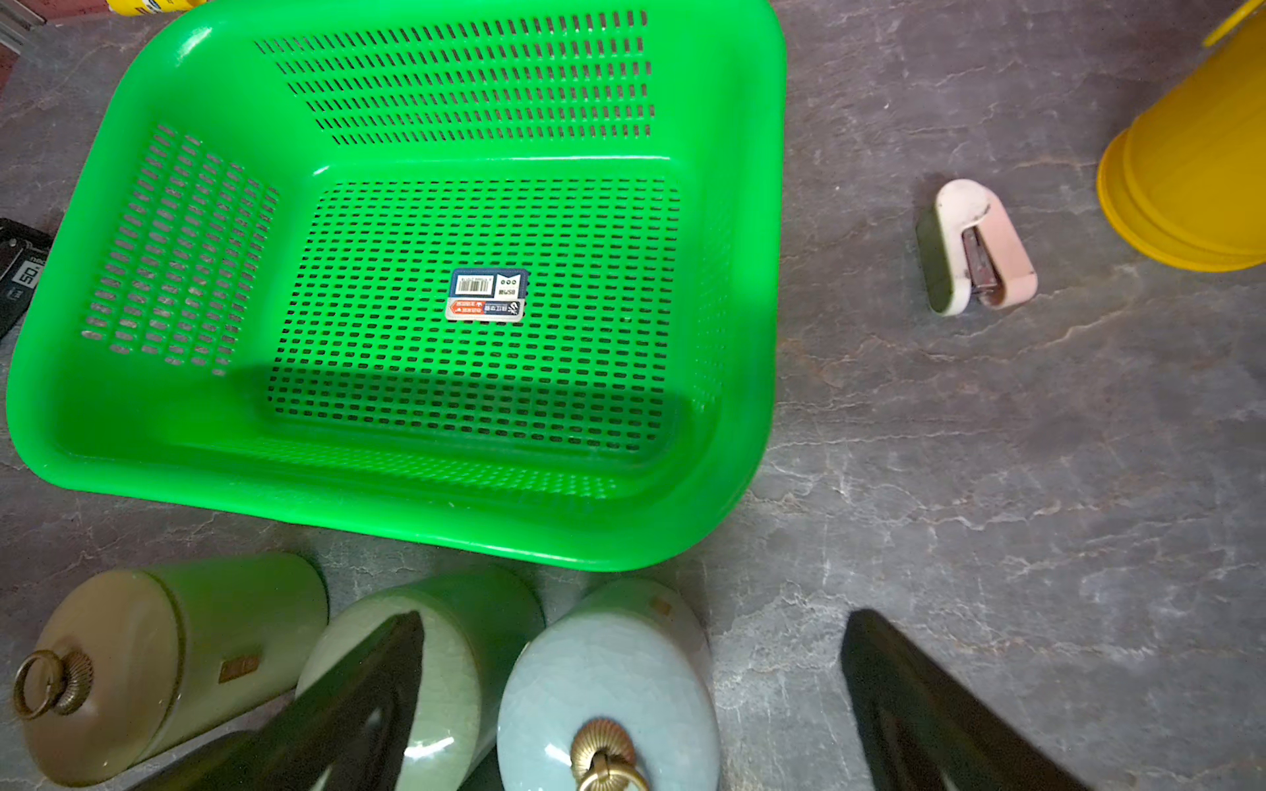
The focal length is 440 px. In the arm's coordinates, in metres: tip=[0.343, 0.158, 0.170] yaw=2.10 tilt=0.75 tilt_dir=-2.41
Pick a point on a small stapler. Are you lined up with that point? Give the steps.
Small stapler: pixel (974, 245)
Going straight down, the gripper lands at: (679, 567)
Offset right in the picture ~ 0.163 m
Offset up in the picture ~ 0.155 m
Picture right, in the arm's axes = (cos(yaw), sin(yaw)) = (cos(2.10), sin(2.10)) = (-0.505, 0.863)
Picture up, in the arm's axes = (-sin(yaw), cos(yaw)) = (-0.863, -0.505)
Move = offset right * picture right + offset up * picture up = 0.163 * (-0.505, 0.863) + 0.155 * (-0.863, -0.505) = (-0.216, 0.062) m
New position = tip + move = (0.343, 0.158) + (-0.216, 0.062) = (0.127, 0.220) m
Length of the move = sqrt((-0.216)**2 + 0.062**2) = 0.225 m
Lined up (within 0.02 m)? 0.225 >= 0.02, so no
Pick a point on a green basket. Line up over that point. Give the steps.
Green basket: pixel (753, 275)
Going straight down, the gripper lands at: (679, 567)
Offset right in the picture ~ 0.039 m
Offset up in the picture ~ 0.110 m
Picture right, in the arm's axes = (cos(yaw), sin(yaw)) = (cos(2.10), sin(2.10)) = (-0.505, 0.863)
Picture up, in the arm's axes = (-sin(yaw), cos(yaw)) = (-0.863, -0.505)
Move = offset right * picture right + offset up * picture up = 0.039 * (-0.505, 0.863) + 0.110 * (-0.863, -0.505) = (-0.115, -0.022) m
New position = tip + move = (0.343, 0.158) + (-0.115, -0.022) = (0.228, 0.136) m
Length of the move = sqrt((-0.115)**2 + (-0.022)**2) = 0.117 m
Lined up before moving (within 0.02 m)? 0.117 >= 0.02, so no
